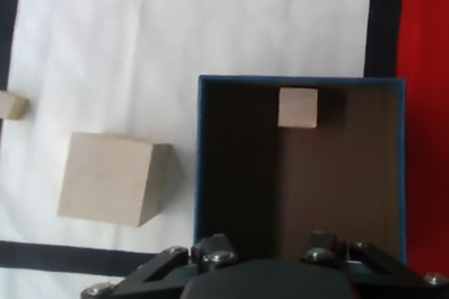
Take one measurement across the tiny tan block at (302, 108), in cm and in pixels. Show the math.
True size ≈ 3.0 cm
Edges: (279, 108), (317, 108)
Apparent size = 317 - 279 = 38 px
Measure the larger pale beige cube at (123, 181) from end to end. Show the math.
True size ≈ 7.1 cm
Edges: (65, 172), (162, 188)
Apparent size = √((162 - 65)² + (188 - 172)²) = 98 px
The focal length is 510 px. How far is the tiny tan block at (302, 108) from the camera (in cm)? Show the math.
Distance from the camera = focal length · true size / apparent size = 510 · 3.0 / 38 = 40.3 cm
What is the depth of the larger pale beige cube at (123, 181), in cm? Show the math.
Distance from the camera = focal length · true size / apparent size = 510 · 7.1 / 98 = 36.9 cm
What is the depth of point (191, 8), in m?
0.430
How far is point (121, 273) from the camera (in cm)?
41.2
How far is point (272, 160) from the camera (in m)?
0.417
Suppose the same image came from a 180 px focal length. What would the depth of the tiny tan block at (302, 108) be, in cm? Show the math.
Distance from the camera = focal length · true size / apparent size = 180 · 3.0 / 38 = 14.2 cm
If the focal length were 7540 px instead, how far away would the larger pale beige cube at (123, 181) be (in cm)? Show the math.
Distance from the camera = focal length · true size / apparent size = 7540 · 7.1 / 98 = 546.3 cm
